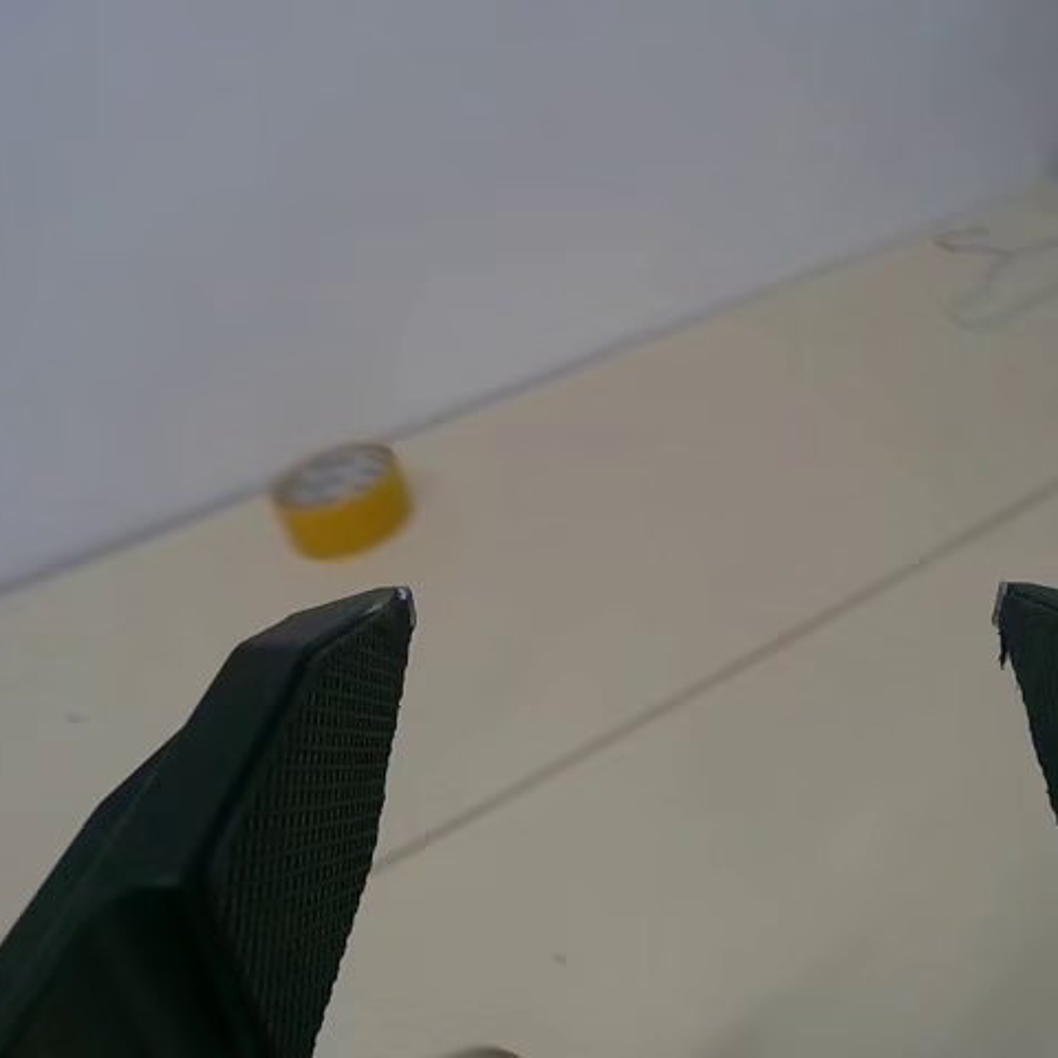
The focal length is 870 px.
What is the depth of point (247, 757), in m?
0.064
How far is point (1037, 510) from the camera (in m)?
0.451
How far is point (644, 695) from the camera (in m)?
0.400
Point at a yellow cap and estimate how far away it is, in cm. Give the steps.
Position in the image: (340, 501)
Edge pixels: (286, 530), (400, 472)
Size in the image = sqrt((400 - 286)**2 + (530 - 472)**2) = 128 px
True size ~ 7.7 cm
Distance from the camera = focal length * true size / size in the image = 870 * 7.7 / 128 = 52.3 cm
